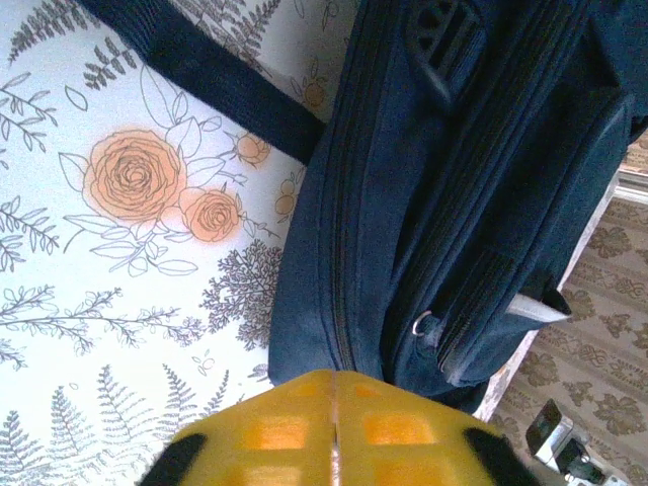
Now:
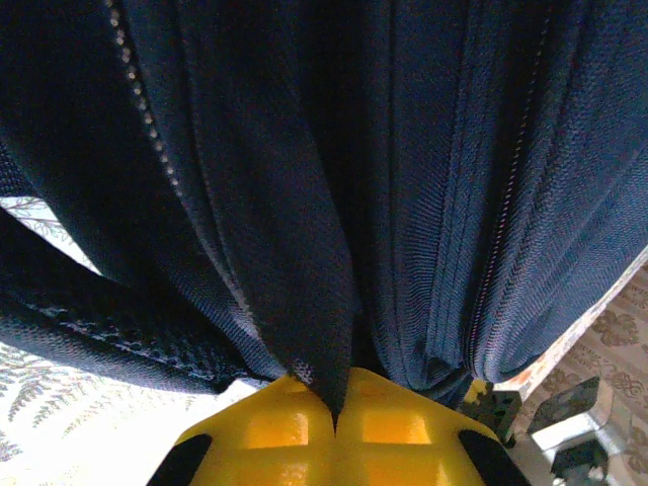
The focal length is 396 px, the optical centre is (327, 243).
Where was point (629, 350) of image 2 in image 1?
[589, 323]
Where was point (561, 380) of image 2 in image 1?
[535, 362]
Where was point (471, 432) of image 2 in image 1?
on the gripper
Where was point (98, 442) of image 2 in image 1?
out of view
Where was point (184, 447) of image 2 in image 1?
on the gripper
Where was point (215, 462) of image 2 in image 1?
on the gripper
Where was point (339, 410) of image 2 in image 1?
on the gripper
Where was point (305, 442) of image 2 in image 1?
on the gripper
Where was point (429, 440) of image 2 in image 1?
on the gripper
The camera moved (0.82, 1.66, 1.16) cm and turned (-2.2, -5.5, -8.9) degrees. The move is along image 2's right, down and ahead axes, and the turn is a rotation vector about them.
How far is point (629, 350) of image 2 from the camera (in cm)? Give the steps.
In image 1: (589, 323)
Lens distortion: small
Corrected for the turn = (589, 323) rotated by (2.2, 5.5, 8.9) degrees = (629, 357)
Parallax in y = 357 - 350 = 7 px, too small to triangulate
Depth by eye ≈ 67.8 cm
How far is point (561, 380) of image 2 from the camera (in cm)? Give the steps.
In image 1: (535, 362)
Lens distortion: small
Corrected for the turn = (535, 362) rotated by (2.2, 5.5, 8.9) degrees = (562, 387)
Parallax in y = 387 - 380 = 7 px, too small to triangulate
Depth by eye ≈ 71.9 cm
